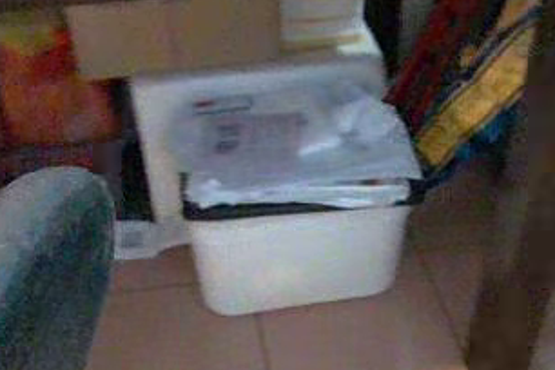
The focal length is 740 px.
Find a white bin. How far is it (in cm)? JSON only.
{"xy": [321, 254], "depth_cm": 102.9}
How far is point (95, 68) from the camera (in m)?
1.04
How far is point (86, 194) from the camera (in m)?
0.09
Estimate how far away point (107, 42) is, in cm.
102.4
